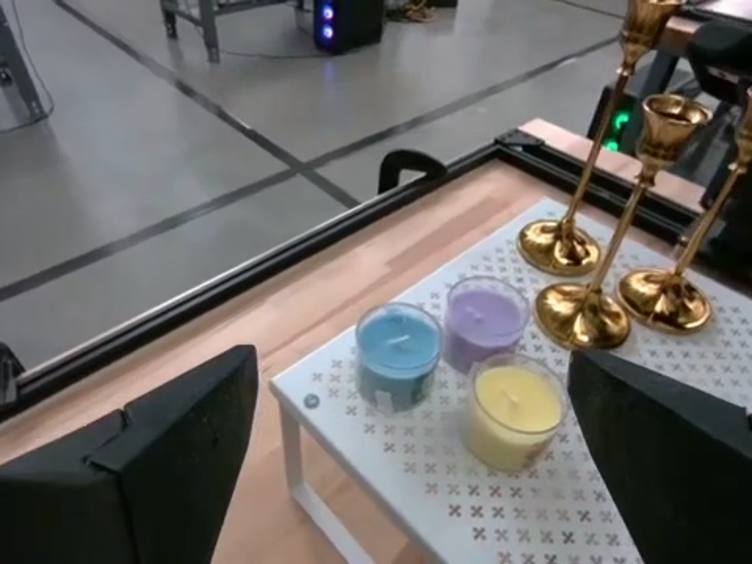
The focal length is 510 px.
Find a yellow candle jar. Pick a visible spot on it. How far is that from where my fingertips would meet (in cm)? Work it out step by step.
Where the fingertips would meet: pixel (413, 375), depth ~ 11.0 cm
Yellow candle jar: pixel (516, 406), depth ~ 26.6 cm
Forward = object depth - fingertip depth = 26.6 - 11.0 = 15.6 cm
Right of the fingertips ~ 6.9 cm
Down from the fingertips ~ 4.4 cm
Distance = sqrt(forward**2 + right**2 + down**2) = sqrt(15.6**2 + 6.9**2 + 4.4**2) = 17.6 cm
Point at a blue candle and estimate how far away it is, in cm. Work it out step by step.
Position in the image: (398, 334)
Opposite edges: (398, 303), (398, 411)
Apparent size = 411 - 303 = 108 px
Physical size ~ 6.4 cm
Distance = focal length * physical size / apparent size = 510 * 6.4 / 108 = 30.2 cm
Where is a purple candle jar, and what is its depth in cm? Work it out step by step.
Position in the image: (489, 306)
Opposite edges: (445, 322), (525, 326)
Apparent size = sqrt((525 - 445)**2 + (326 - 322)**2) = 80 px
Physical size ~ 4.9 cm
Distance = focal length * physical size / apparent size = 510 * 4.9 / 80 = 31.2 cm
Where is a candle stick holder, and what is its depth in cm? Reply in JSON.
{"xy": [558, 248], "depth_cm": 40.9}
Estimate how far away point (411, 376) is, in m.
0.283
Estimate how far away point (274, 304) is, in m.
0.577
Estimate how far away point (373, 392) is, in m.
0.299
